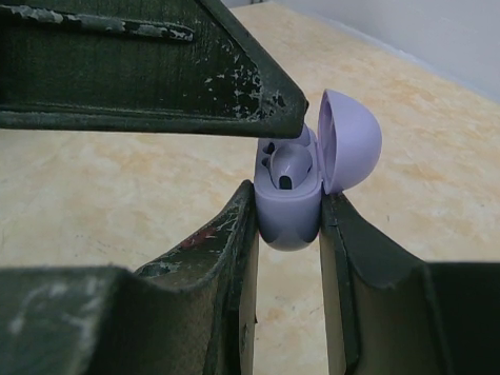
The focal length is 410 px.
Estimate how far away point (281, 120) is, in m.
0.107
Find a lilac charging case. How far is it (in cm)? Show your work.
Location: (344, 151)
Edge pixels: (259, 222), (359, 103)
Size in the image = √((359 - 259)² + (222 - 103)²) = 155 px
Real size ≈ 4.7 cm
Distance = focal length × real size / size in the image = 410 × 4.7 / 155 = 12.4 cm
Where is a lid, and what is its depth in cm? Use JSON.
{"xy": [350, 131], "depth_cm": 11.9}
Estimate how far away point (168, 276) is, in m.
0.069
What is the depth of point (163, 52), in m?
0.098
